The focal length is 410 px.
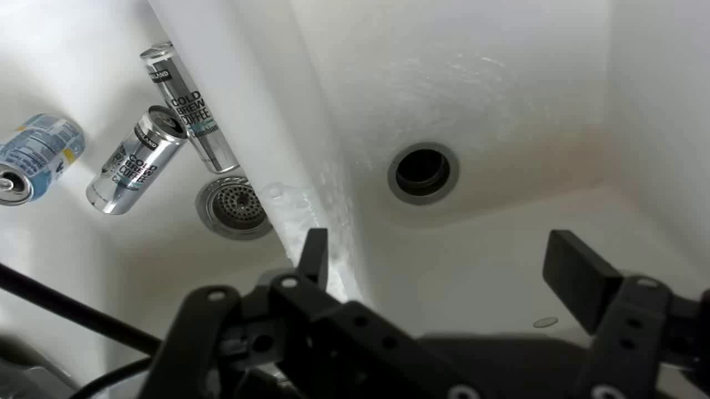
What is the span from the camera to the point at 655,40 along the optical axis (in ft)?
1.55

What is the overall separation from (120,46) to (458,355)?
0.52m

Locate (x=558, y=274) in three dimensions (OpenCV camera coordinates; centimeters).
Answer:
(7.4, 2.7, 15.0)

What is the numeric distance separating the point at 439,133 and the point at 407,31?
0.521 ft

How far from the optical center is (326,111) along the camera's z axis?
0.57 m

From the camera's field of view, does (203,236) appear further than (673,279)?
Yes

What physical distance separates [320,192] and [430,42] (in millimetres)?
284

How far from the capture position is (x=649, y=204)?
56.9 centimetres

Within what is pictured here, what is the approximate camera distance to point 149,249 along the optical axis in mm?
632

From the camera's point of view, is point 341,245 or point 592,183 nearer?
point 341,245

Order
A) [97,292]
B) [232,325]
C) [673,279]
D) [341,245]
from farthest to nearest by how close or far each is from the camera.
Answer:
[97,292] → [673,279] → [341,245] → [232,325]

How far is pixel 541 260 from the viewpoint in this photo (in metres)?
0.59

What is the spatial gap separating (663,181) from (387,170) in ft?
1.22

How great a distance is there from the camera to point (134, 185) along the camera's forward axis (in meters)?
0.51

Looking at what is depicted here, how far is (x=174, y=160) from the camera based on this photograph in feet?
1.81

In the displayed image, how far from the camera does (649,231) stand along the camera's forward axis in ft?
1.85

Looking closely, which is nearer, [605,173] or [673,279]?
[673,279]

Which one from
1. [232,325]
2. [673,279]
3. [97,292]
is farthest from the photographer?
[97,292]

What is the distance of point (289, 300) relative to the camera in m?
0.11

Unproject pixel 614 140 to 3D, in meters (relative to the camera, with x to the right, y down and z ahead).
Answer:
(0.379, -0.090, 0.601)

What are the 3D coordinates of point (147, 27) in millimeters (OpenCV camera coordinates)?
(-235, -195, 455)

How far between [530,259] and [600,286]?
0.51m

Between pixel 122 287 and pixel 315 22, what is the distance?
18.60 inches
